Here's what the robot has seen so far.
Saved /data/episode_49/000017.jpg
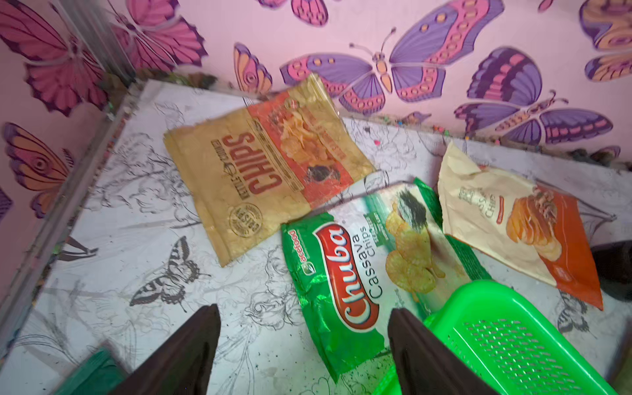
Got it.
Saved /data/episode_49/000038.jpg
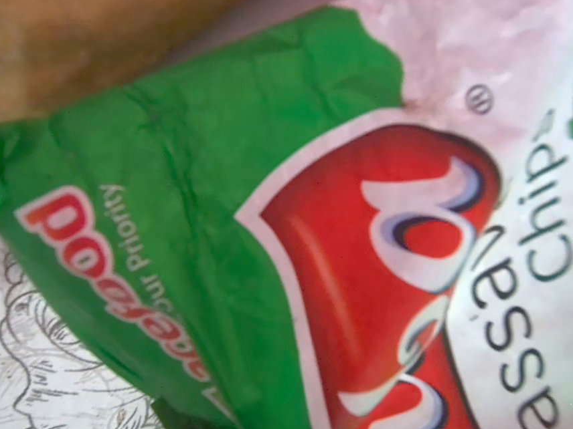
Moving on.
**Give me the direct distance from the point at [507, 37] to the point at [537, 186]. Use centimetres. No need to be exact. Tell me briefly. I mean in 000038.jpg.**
Somewhere around 3 cm.

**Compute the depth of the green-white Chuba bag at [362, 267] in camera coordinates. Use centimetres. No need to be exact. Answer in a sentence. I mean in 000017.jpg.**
I'd say 32 cm.

